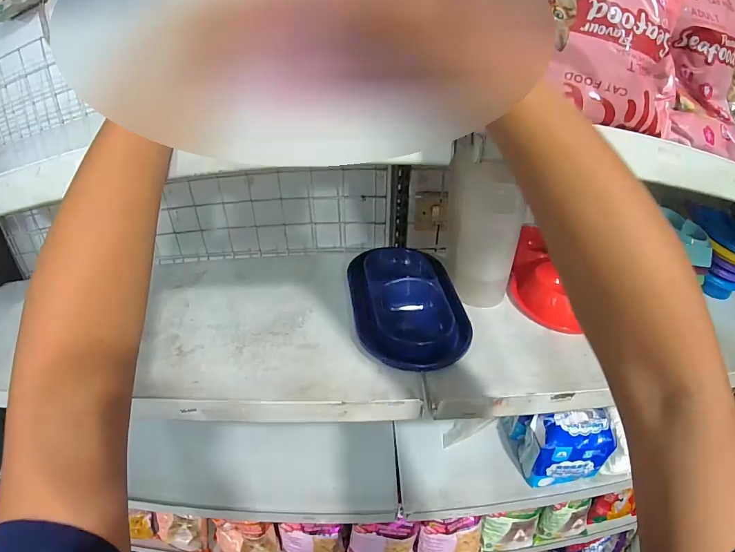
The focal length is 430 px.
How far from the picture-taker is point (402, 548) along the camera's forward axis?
30.07 inches

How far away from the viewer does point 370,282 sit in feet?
1.94

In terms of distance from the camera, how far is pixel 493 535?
0.78 meters

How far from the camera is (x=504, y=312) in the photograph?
57.3 cm

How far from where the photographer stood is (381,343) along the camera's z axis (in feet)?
1.71

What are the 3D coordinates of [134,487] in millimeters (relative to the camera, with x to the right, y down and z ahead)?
(-448, 398, 654)

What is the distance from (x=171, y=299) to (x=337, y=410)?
0.35 metres

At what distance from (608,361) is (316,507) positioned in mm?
576

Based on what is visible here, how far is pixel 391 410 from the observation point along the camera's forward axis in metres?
0.44

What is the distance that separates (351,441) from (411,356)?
311 mm

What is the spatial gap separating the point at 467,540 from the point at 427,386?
20.99 inches

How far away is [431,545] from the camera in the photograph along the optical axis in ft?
2.49

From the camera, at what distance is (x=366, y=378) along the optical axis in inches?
18.70

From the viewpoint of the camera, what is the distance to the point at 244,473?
0.65 metres

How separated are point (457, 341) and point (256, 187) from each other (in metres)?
0.43

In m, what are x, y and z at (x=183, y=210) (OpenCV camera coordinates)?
(-0.338, -0.130, 0.736)

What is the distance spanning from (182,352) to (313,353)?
17.7cm

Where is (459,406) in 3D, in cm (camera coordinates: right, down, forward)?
(10.8, 14.6, 46.2)
